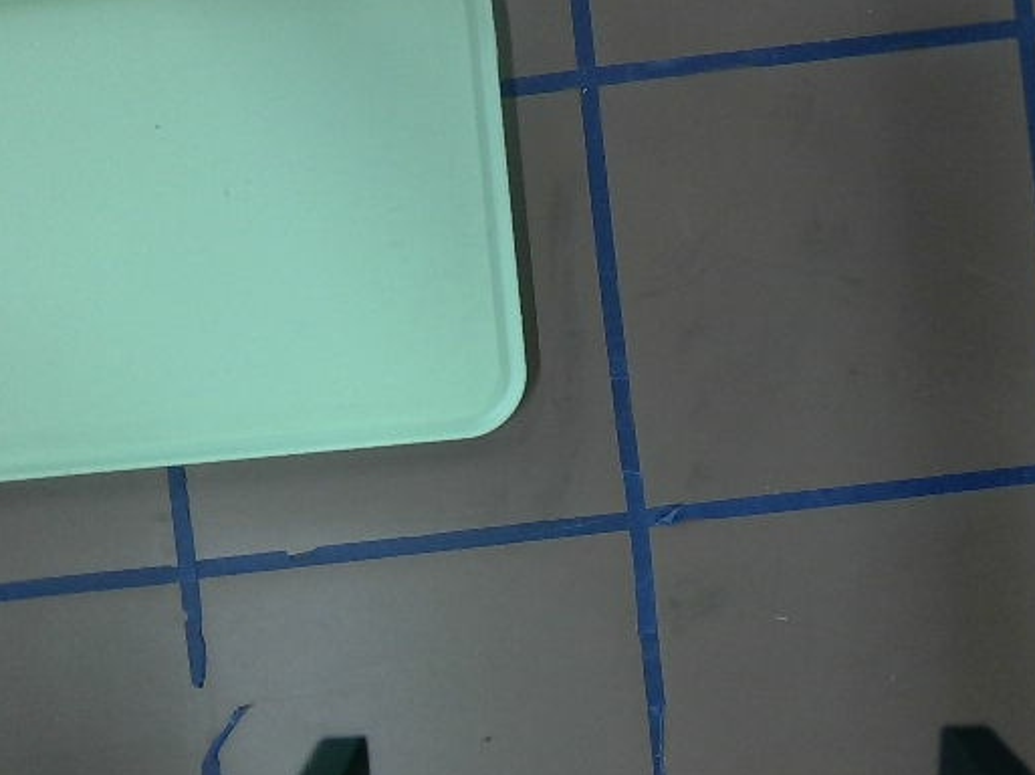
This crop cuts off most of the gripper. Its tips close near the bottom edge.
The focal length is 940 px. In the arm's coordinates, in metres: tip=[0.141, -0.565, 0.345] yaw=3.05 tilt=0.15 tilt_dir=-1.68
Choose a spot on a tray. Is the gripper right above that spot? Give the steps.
Tray: at (222, 220)
Spot straight below the gripper: (606, 554)
Gap right in the image: about -0.203 m
Gap up in the image: about 0.183 m
Image right, in the arm's axes = (cos(yaw), sin(yaw)) = (cos(3.05), sin(3.05)) = (-0.996, 0.091)
Image up, in the arm's axes = (-sin(yaw), cos(yaw)) = (-0.091, -0.996)
Move = gap right * image right + gap up * image up = -0.203 * (-0.996, 0.091) + 0.183 * (-0.091, -0.996) = (0.186, -0.201) m
New position = tip + move = (0.141, -0.565) + (0.186, -0.201) = (0.327, -0.766) m
Length of the move = sqrt(0.186^2 + (-0.201)^2) = 0.274 m
Lined up (within 0.02 m)? 0.274 >= 0.02, so no
